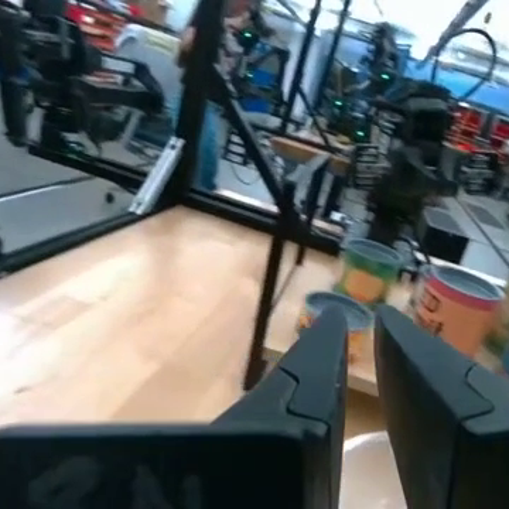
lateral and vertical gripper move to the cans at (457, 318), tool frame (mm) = right 101, then down 127
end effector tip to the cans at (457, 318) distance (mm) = 291
